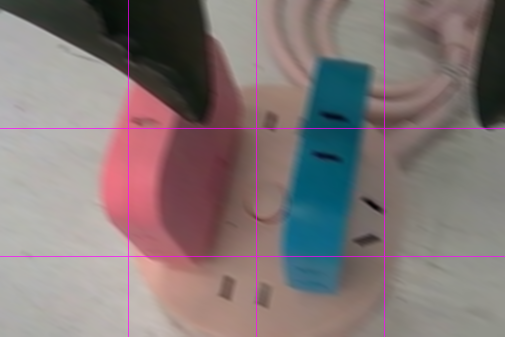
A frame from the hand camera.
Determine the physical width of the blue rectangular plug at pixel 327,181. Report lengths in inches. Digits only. 0.7
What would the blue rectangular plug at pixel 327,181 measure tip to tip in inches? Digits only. 2.7
